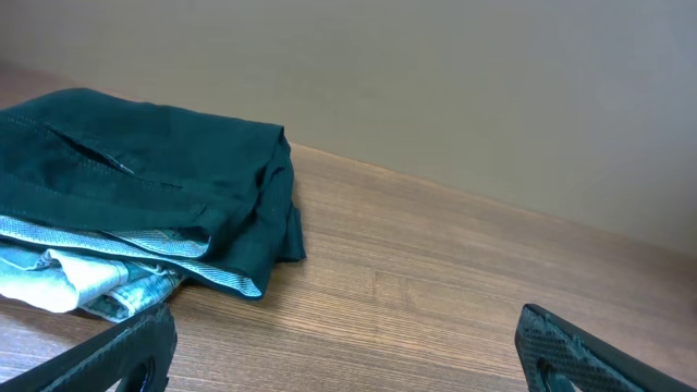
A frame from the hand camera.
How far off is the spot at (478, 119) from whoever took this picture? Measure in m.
0.583 m

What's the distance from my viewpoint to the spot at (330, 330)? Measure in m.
0.303 m

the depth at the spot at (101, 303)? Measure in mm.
256 mm

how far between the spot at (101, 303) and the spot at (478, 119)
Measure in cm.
55.3 cm

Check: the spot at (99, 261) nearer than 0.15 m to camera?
nope

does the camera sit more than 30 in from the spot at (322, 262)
nope

